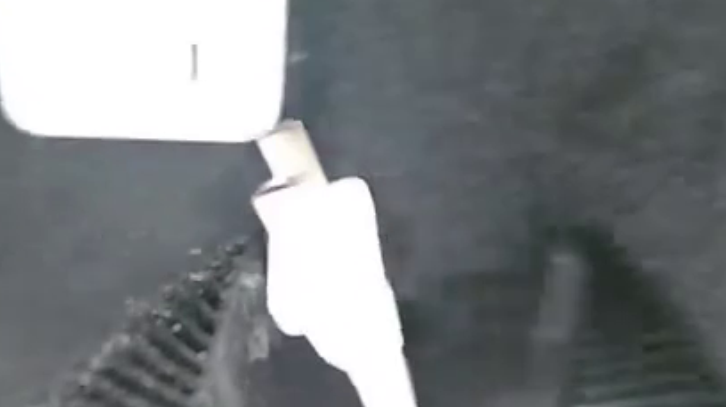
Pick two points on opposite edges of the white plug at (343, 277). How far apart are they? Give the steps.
Actual size ≈ 1.8 cm
Edges: (268, 294), (386, 268)
Size in pixels = √((386 - 268)² + (294 - 268)²) = 121 px
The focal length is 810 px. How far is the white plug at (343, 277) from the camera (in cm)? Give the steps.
Distance from the camera = focal length · actual size / size in pixels = 810 · 1.8 / 121 = 12.0 cm
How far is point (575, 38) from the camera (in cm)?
10.7
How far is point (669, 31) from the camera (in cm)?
10.7
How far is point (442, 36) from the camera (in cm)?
10.6
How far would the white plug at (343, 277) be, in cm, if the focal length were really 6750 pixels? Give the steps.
Distance from the camera = focal length · actual size / size in pixels = 6750 · 1.8 / 121 = 100.4 cm
